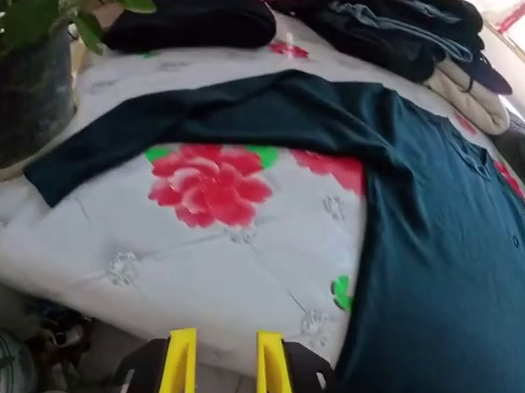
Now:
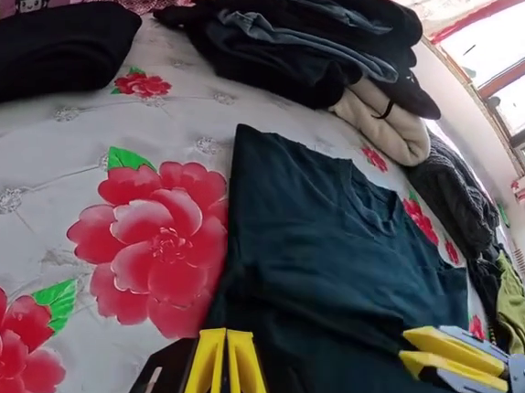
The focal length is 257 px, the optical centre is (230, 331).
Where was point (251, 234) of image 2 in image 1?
[391, 145]
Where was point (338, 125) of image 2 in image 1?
[434, 96]
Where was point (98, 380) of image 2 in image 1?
[299, 202]
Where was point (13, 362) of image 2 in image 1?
[229, 182]
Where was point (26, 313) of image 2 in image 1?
[241, 156]
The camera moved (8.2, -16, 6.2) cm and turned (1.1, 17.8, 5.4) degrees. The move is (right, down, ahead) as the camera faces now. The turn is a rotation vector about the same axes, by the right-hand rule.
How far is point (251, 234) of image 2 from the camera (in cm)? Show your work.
Match in image 1: (391, 145)
Lens distortion: too large to triangulate
Estimated depth ≈ 23.6 cm
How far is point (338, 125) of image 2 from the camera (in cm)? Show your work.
Match in image 1: (434, 96)
Lens distortion: too large to triangulate
Estimated depth ≈ 37.7 cm
